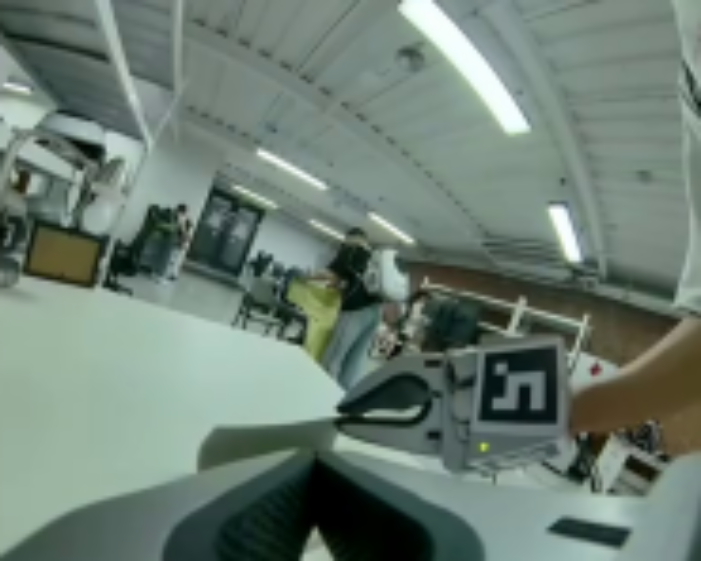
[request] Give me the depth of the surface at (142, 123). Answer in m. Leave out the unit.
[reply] 1.05
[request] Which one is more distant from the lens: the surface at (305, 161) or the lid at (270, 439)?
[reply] surface at (305, 161)
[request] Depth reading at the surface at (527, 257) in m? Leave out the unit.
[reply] 4.00
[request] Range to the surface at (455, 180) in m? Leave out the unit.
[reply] 3.39
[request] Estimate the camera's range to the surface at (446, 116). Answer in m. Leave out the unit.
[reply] 2.36
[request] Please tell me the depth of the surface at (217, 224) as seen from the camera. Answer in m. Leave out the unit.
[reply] 4.33
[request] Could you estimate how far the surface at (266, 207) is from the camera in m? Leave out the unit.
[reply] 4.56
